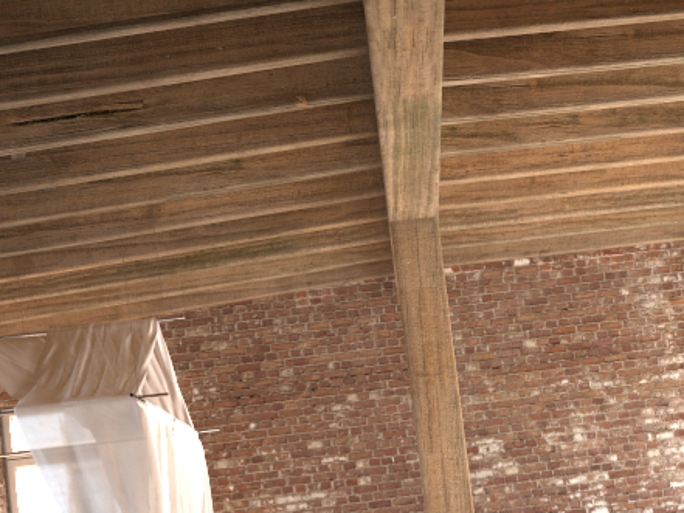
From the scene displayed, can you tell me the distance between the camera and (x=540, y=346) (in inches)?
428

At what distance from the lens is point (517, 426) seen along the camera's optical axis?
10.7 metres

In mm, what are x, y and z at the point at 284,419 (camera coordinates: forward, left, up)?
(10854, 452, -1273)

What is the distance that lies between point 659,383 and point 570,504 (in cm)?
122

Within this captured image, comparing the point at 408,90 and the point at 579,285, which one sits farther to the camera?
the point at 579,285

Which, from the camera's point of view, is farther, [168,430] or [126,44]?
[168,430]

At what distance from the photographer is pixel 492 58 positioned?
23.0ft

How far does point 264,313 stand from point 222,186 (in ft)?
9.81

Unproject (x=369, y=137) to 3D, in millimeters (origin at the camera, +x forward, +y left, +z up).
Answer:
(8189, -167, 680)

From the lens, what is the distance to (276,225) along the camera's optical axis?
30.6 ft

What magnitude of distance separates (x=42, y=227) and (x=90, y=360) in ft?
3.83

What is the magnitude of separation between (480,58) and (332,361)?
14.3 feet

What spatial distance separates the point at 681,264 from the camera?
10.9 meters

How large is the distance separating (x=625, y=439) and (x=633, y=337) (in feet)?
2.73

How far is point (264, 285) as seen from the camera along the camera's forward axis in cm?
1104

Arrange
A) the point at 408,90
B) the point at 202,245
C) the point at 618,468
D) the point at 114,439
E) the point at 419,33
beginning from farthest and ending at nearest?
the point at 618,468 → the point at 202,245 → the point at 114,439 → the point at 408,90 → the point at 419,33

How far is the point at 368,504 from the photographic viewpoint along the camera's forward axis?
10661mm

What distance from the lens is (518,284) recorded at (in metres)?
11.0

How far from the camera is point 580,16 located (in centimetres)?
642

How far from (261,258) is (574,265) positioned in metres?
2.65

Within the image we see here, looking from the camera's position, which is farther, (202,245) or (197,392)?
(197,392)

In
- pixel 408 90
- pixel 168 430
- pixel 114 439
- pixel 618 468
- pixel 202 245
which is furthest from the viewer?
pixel 618 468

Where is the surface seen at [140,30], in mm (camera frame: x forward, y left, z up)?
(5931, 799, 892)
